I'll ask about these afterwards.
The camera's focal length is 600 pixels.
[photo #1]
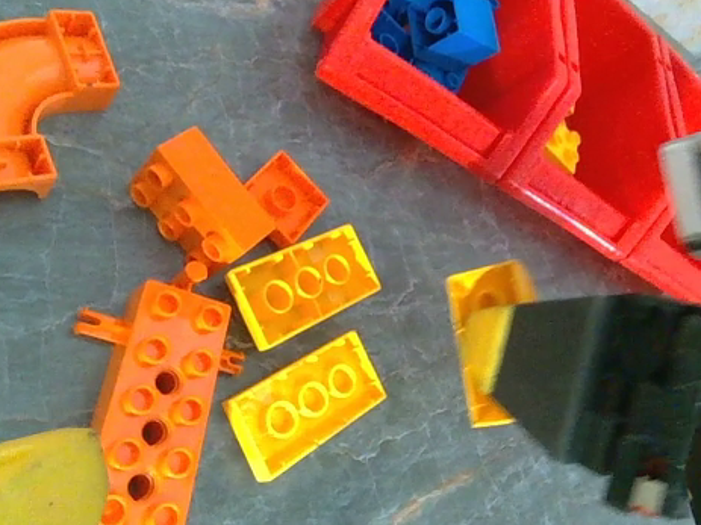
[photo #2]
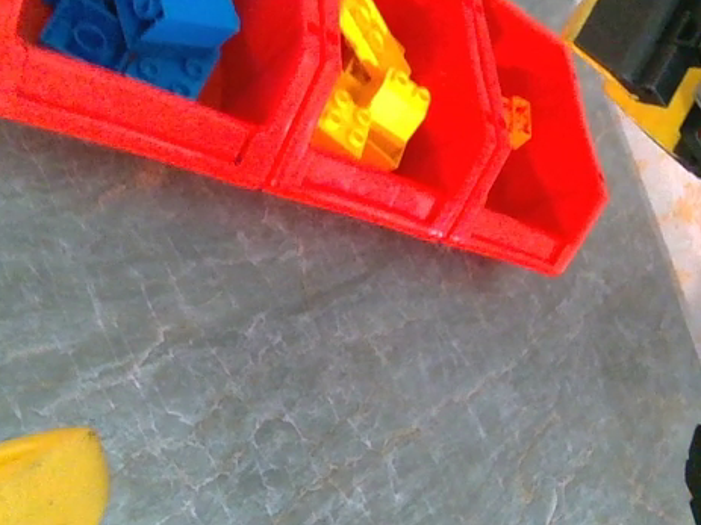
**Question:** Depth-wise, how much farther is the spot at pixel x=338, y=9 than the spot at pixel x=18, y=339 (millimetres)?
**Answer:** 52 mm

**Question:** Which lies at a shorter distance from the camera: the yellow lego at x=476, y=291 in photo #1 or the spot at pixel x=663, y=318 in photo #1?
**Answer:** the spot at pixel x=663, y=318 in photo #1

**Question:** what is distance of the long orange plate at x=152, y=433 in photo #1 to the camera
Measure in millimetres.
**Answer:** 196 mm

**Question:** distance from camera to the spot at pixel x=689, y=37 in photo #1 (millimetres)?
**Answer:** 756 mm

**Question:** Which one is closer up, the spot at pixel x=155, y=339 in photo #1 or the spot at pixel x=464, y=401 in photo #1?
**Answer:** the spot at pixel x=155, y=339 in photo #1

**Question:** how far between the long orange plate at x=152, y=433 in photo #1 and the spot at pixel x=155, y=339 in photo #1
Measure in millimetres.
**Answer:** 30 mm

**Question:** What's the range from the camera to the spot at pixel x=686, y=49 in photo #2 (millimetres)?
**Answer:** 230 mm

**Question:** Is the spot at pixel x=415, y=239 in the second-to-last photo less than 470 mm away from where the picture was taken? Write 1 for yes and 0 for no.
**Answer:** 1

